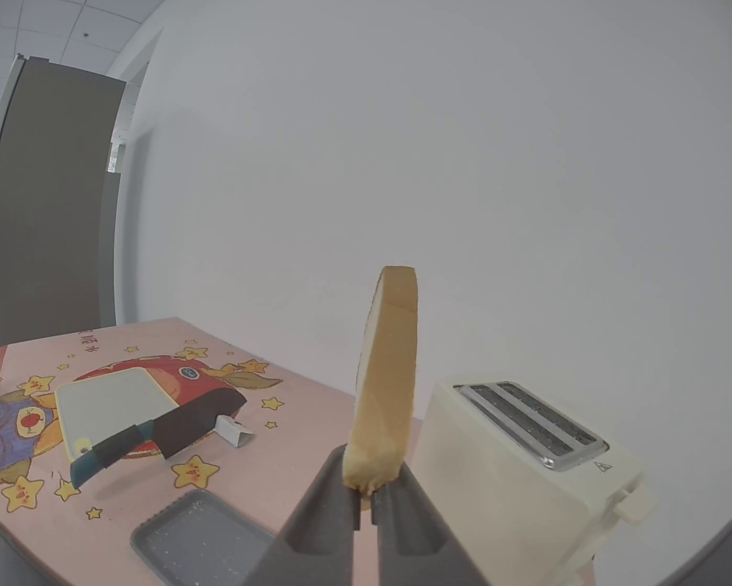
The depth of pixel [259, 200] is 62.7 cm.
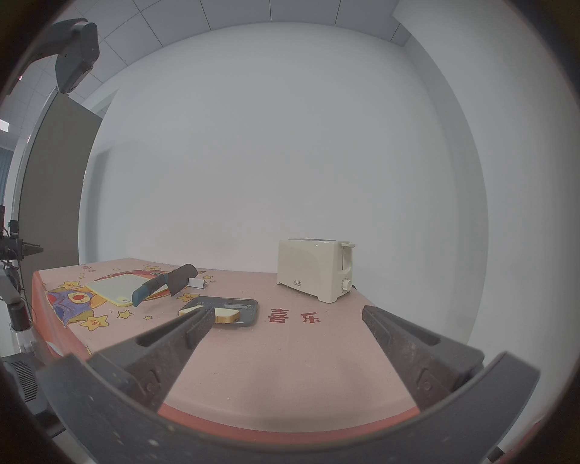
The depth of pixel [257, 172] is 69.9 cm.
